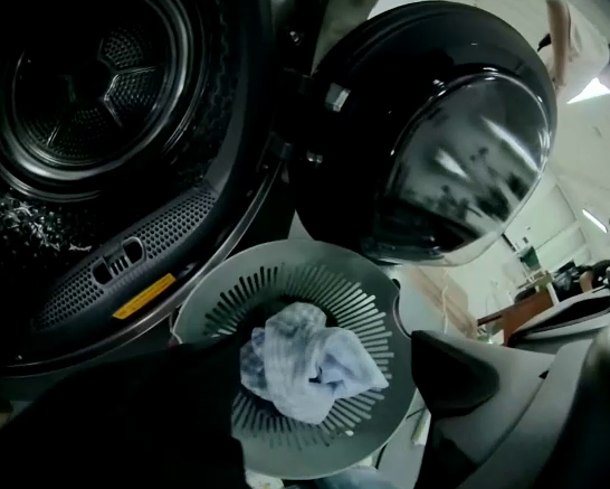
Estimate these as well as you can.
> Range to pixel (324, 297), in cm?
about 41.7 centimetres
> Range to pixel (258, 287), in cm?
about 34.9 centimetres
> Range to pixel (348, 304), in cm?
about 37.3 centimetres
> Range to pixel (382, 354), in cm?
about 27.0 centimetres
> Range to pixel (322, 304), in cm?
about 44.0 centimetres
